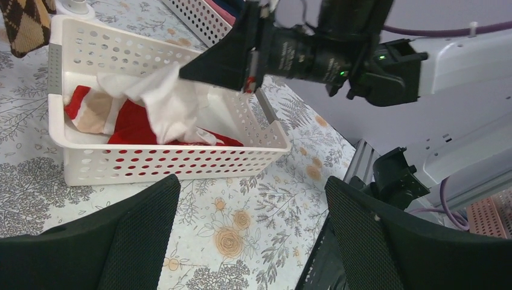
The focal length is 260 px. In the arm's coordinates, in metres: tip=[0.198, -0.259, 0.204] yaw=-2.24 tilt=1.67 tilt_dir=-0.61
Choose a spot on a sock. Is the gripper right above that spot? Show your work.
Sock: pixel (34, 34)
Spot straight below the gripper: (158, 286)
Gap right in the image ~ -0.202 m
Gap up in the image ~ 0.170 m
Image right, in the arm's axes = (cos(yaw), sin(yaw)) = (cos(-2.24), sin(-2.24)) = (-0.620, -0.784)
Image up, in the arm's axes = (-sin(yaw), cos(yaw)) = (0.784, -0.620)
Move = gap right * image right + gap up * image up = -0.202 * (-0.620, -0.784) + 0.170 * (0.784, -0.620) = (0.259, 0.053) m
Goal = tip + move = (0.198, -0.259) + (0.259, 0.053) = (0.457, -0.206) m
Length of the move = sqrt(0.259**2 + 0.053**2) = 0.264 m
Lined up (within 0.02 m)? 0.264 >= 0.02, so no
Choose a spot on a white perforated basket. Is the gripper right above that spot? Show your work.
White perforated basket: pixel (93, 48)
Spot straight below the gripper: (158, 286)
Gap right in the image ~ -0.181 m
Gap up in the image ~ 0.261 m
Image right, in the arm's axes = (cos(yaw), sin(yaw)) = (cos(-2.24), sin(-2.24)) = (-0.620, -0.784)
Image up, in the arm's axes = (-sin(yaw), cos(yaw)) = (0.784, -0.620)
Move = gap right * image right + gap up * image up = -0.181 * (-0.620, -0.784) + 0.261 * (0.784, -0.620) = (0.317, -0.020) m
Goal = tip + move = (0.198, -0.259) + (0.317, -0.020) = (0.515, -0.279) m
Length of the move = sqrt(0.317**2 + (-0.020)**2) = 0.318 m
Lined up (within 0.02 m)? 0.318 >= 0.02, so no
